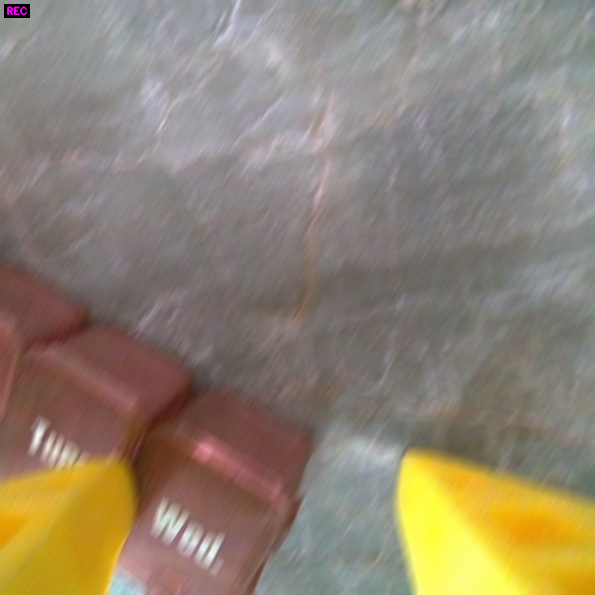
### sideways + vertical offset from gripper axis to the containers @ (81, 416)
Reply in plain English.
0.033 m to the left and 0.013 m up should do it.

